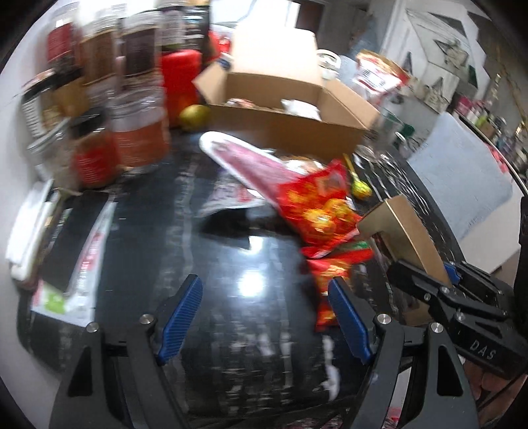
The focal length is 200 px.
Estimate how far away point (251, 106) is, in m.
0.350
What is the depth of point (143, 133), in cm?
21.0
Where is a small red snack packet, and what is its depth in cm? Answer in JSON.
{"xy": [312, 203], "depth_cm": 21.7}
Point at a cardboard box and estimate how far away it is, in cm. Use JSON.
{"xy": [276, 66], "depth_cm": 37.9}
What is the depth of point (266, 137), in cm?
26.7
